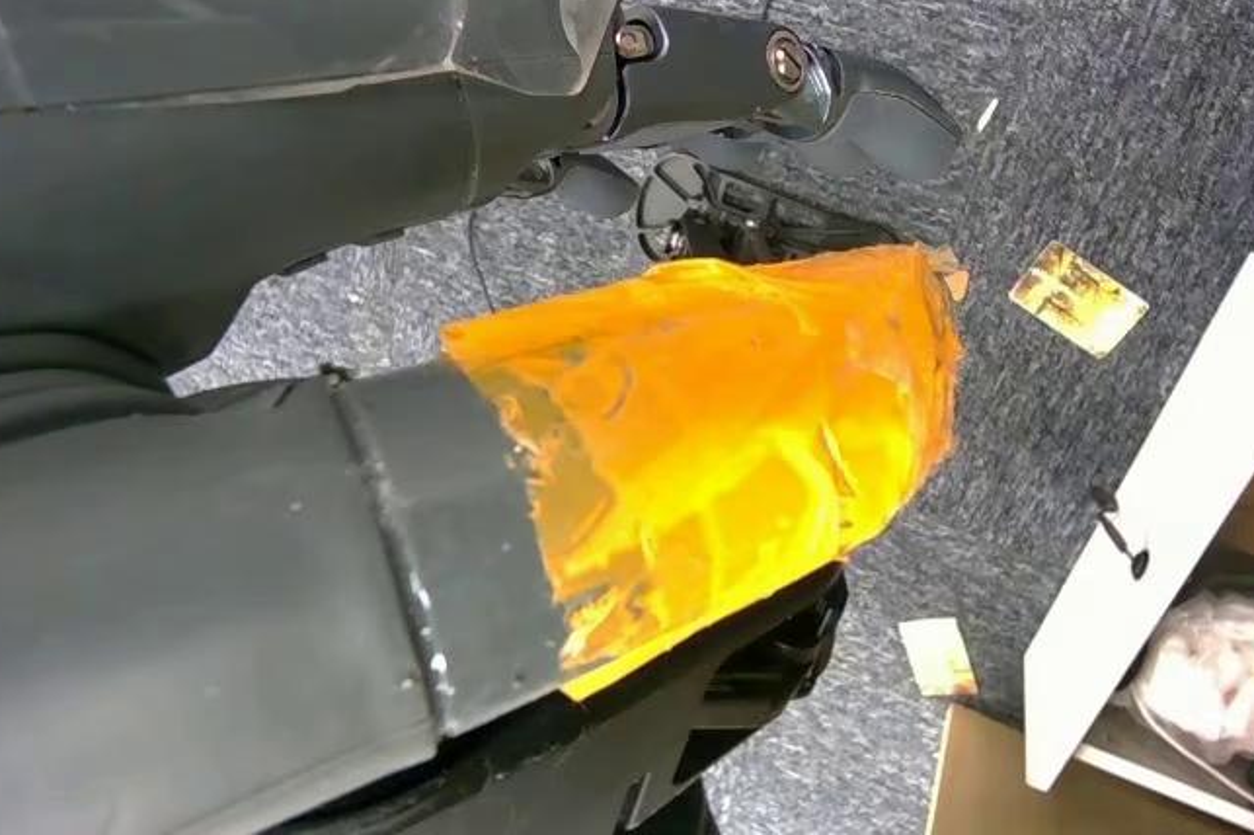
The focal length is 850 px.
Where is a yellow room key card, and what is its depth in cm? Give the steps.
Position in the image: (1065, 289)
Opposite edges: (1031, 268), (1125, 334)
Span in the image = √((1125 - 1031)² + (334 - 268)²) = 115 px
Actual span ≈ 8.6 cm
Distance from the camera = focal length · actual span / span in the image = 850 · 8.6 / 115 = 63.6 cm
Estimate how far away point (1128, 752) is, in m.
0.635
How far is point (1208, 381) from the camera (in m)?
0.582
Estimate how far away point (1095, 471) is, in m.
0.679
